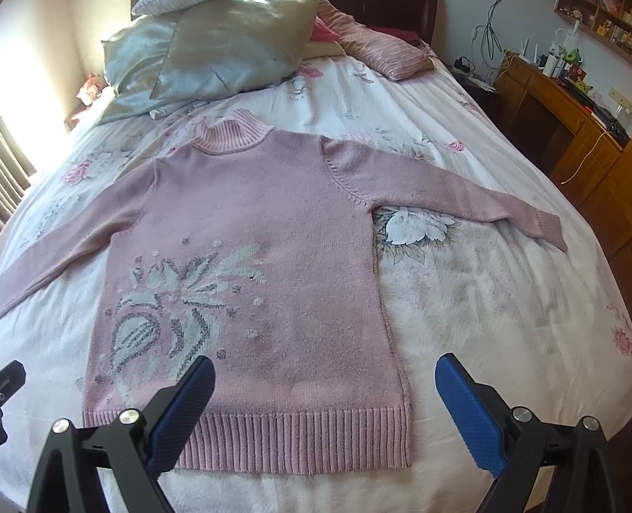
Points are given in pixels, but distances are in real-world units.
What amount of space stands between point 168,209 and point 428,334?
0.46 m

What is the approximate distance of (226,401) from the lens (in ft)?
0.92

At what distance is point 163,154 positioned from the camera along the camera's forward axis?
21.01 inches

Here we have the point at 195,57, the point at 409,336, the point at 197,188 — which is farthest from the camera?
the point at 195,57

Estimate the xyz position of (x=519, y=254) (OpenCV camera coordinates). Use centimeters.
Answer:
(37.7, -1.1, 42.2)

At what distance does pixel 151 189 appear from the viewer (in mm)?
475

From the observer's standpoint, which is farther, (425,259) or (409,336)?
(425,259)

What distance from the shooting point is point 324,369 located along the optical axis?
314 mm

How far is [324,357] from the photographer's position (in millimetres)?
320

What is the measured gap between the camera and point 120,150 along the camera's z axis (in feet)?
1.90

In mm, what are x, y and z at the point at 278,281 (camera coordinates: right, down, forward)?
(-49, 32, 371)

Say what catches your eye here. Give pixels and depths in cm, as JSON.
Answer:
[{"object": "pink knitted sweater", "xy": [261, 212], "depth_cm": 43.2}, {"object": "pink striped cushion", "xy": [380, 52], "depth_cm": 85.8}]

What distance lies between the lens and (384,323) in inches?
13.33

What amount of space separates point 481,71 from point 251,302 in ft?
7.67

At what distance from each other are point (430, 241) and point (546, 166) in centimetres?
232.4

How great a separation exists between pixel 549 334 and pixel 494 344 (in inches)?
5.40

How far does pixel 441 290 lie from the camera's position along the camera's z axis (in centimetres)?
37.4

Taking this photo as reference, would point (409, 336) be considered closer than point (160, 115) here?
Yes
